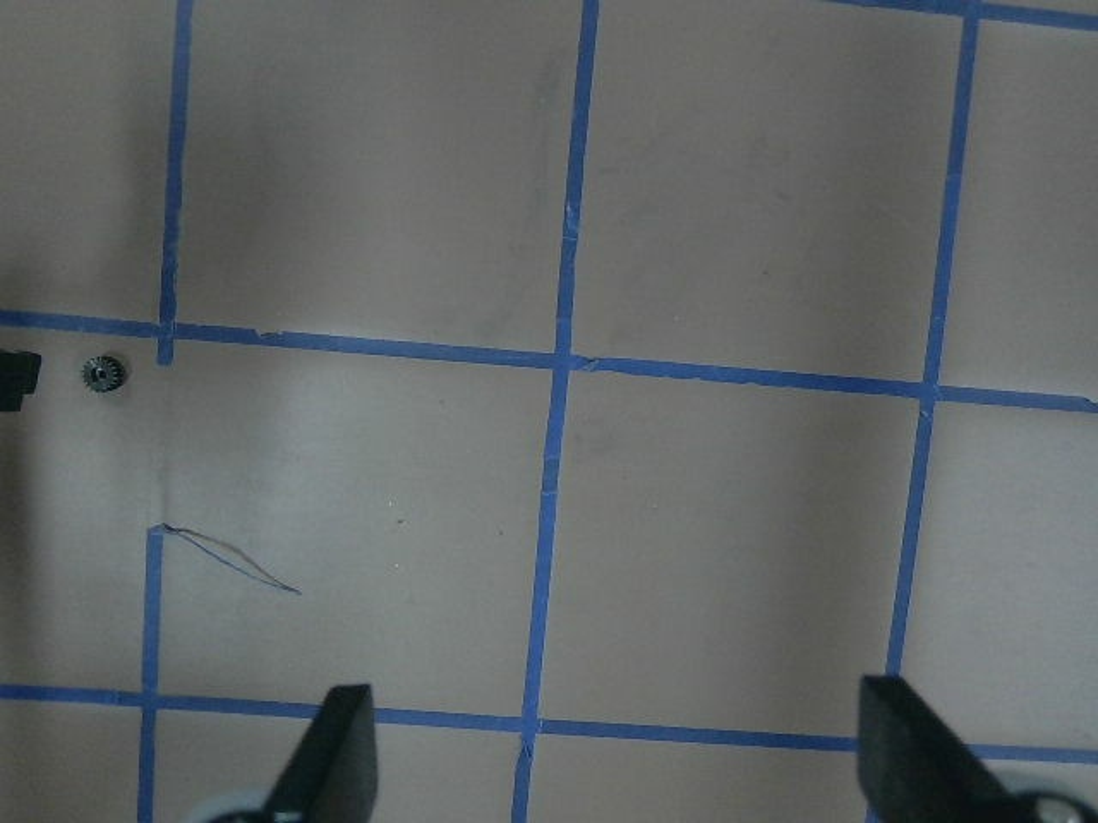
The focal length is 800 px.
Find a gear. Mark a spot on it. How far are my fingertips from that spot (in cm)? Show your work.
Where the fingertips would meet: pixel (611, 698), depth ≈ 16.0 cm
Gear: pixel (105, 372), depth ≈ 49.3 cm
Ahead = object depth - fingertip depth = 49.3 - 16.0 = 33.3 cm
Right of the fingertips ≈ -28.8 cm
Down from the fingertips ≈ -8.2 cm
Total distance = √(ahead² + right² + down²) = √(33.3² + (-28.8)² + (-8.2)²) = 44.8 cm
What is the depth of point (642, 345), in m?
0.505
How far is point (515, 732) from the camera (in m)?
0.526
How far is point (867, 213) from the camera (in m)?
0.502
